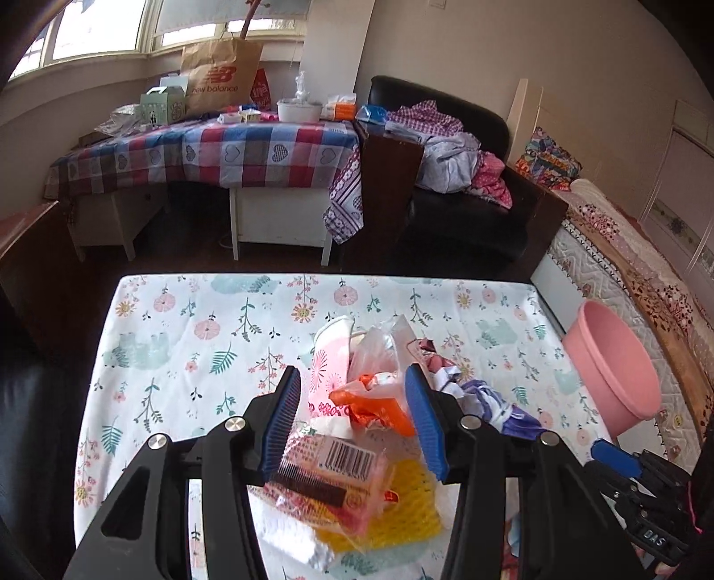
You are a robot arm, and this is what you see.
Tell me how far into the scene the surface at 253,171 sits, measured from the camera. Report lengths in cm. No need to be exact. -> Depth: 74cm.
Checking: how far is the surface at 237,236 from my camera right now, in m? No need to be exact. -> The surface at 237,236 sits about 0.95m away.
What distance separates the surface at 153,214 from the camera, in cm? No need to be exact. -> It's roughly 102cm from the lens.
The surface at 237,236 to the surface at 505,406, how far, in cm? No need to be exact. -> It's about 101cm.
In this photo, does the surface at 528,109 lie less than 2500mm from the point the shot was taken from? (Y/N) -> Y
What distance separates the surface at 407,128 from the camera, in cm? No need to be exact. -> 102cm from the camera.
